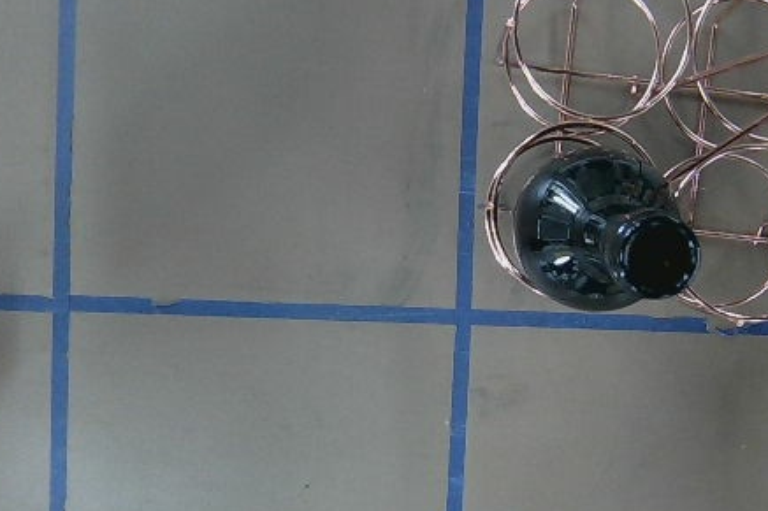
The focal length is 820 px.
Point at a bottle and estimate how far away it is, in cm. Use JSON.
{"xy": [603, 237], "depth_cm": 27.7}
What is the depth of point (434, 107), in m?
0.491
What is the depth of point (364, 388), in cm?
50.1
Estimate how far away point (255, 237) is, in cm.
49.2
